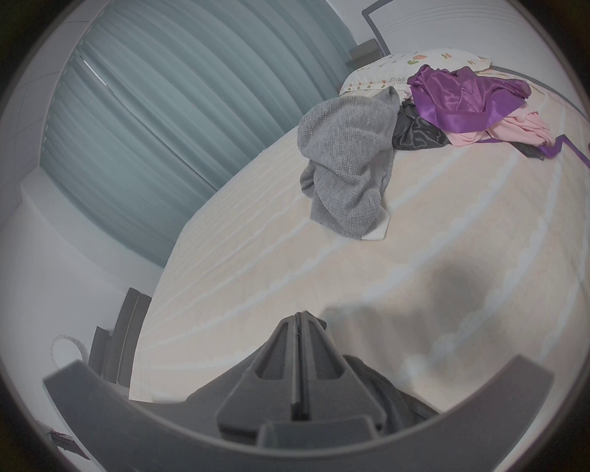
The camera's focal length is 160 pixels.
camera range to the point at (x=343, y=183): 170 mm
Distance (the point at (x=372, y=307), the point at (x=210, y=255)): 435 mm
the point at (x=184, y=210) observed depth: 1388 mm
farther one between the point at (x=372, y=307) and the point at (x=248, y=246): the point at (x=248, y=246)
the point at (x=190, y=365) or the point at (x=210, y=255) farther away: the point at (x=210, y=255)
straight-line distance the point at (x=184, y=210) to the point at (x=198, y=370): 1585 mm
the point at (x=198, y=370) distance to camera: 204 mm
